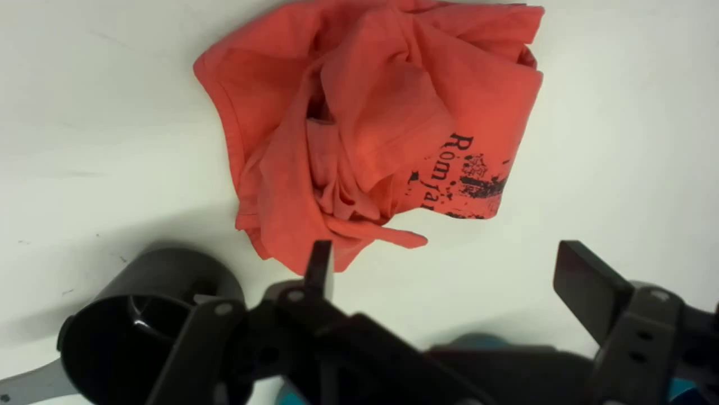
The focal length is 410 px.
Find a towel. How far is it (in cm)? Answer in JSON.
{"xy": [373, 91], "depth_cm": 26.0}
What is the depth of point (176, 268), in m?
0.313
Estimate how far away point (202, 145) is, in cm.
31.9
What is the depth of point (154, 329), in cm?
36.2
